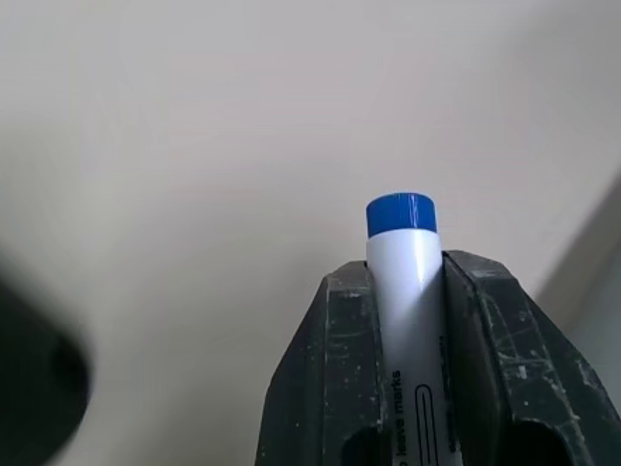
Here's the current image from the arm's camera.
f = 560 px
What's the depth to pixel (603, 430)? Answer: 5.9 centimetres
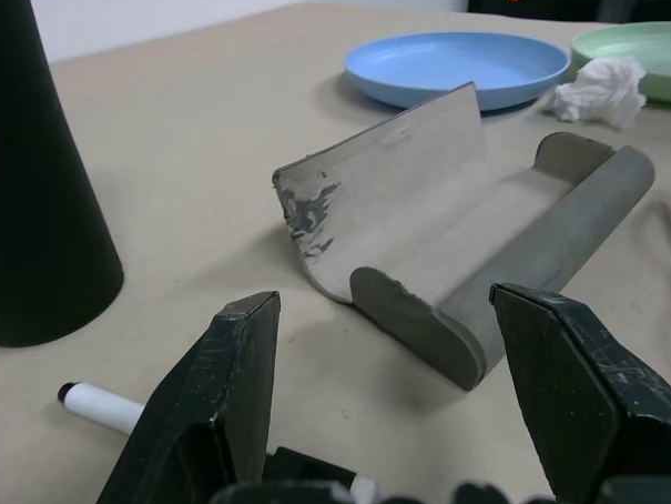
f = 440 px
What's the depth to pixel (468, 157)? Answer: 24.9 centimetres
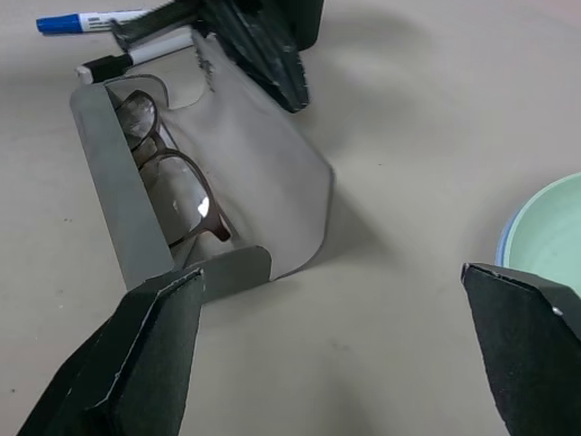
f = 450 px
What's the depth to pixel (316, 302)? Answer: 19.1 centimetres
